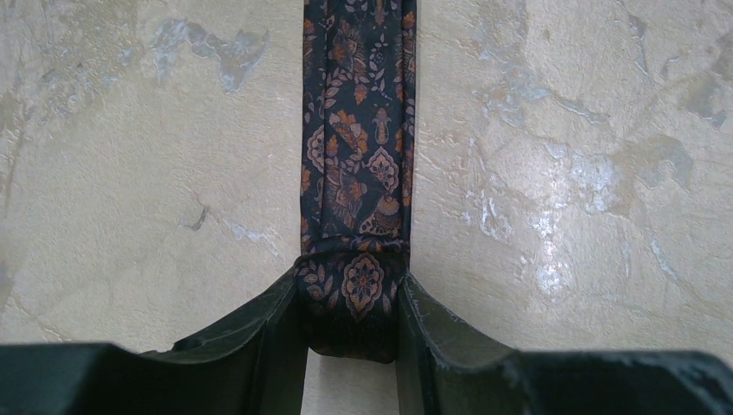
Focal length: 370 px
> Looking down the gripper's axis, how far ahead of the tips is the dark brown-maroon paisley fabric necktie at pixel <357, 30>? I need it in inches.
Approximately 3.4 in
